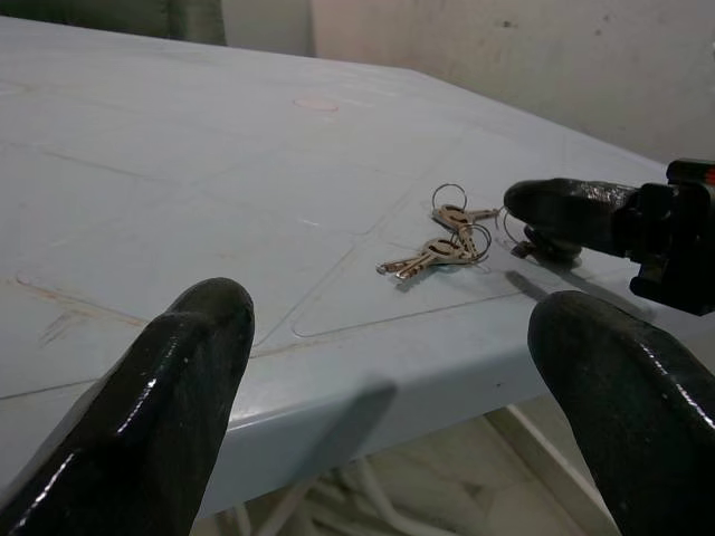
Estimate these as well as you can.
50 cm — is the keys at pixel x=441, y=249 closer than that to the camera? True or false?

True

Is the spot at pixel x=65, y=350 less than 7 cm out from the lens? True or false?

False

how far between the spot at pixel x=340, y=361 and the keys at pixel x=441, y=249

10.5 cm

At what distance from the camera does the spot at pixel x=413, y=152 appear?

41.5 cm

how far is the spot at pixel x=285, y=238 from the spot at pixel x=498, y=308 in real life

11.1 cm

